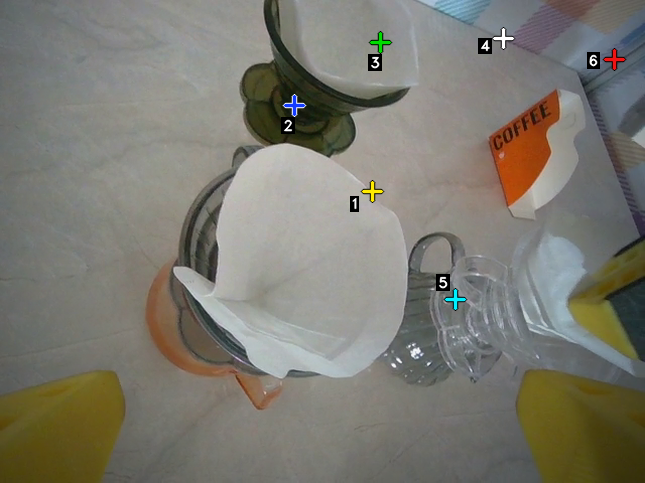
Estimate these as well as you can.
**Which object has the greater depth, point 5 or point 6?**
Point 6

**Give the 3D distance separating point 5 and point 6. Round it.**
80 centimeters

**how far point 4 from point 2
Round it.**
63 centimeters

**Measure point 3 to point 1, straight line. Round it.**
21 centimeters

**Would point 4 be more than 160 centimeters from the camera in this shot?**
Nope

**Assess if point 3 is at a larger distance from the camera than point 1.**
Nope

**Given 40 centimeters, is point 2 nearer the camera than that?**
Yep

